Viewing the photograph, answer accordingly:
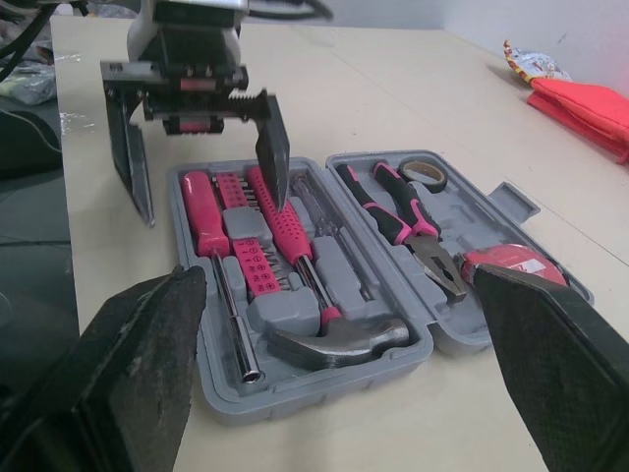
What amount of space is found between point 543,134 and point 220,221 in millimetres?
458

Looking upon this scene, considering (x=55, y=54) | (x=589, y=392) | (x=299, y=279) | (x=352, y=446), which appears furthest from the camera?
(x=55, y=54)

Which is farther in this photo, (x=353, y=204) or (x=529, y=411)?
(x=353, y=204)

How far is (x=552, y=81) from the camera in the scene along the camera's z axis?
2.012 ft

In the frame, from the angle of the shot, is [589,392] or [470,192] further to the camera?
[470,192]

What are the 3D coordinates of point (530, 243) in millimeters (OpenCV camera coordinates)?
(157, 3, 279)

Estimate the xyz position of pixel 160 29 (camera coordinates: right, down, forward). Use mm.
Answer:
(-76, -104, 187)

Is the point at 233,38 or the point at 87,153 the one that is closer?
the point at 233,38

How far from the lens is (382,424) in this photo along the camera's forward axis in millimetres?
184

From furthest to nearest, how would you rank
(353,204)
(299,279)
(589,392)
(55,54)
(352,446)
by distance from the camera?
(55,54) → (353,204) → (299,279) → (352,446) → (589,392)

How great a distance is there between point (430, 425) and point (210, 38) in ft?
0.738

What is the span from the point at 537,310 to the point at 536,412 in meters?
0.019

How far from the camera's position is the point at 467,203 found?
31.6 cm

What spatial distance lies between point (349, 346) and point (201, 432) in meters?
0.076

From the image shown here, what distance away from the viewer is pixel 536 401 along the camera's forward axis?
0.238ft

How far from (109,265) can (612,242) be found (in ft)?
1.311

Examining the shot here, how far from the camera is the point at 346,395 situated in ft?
0.632

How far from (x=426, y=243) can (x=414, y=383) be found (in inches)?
3.77

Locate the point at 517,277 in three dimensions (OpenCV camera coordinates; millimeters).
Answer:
(43, 8, 81)

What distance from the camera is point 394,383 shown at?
202 millimetres

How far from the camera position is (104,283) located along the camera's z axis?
21.3 cm

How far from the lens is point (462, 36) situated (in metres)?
0.857

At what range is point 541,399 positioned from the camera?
71 mm
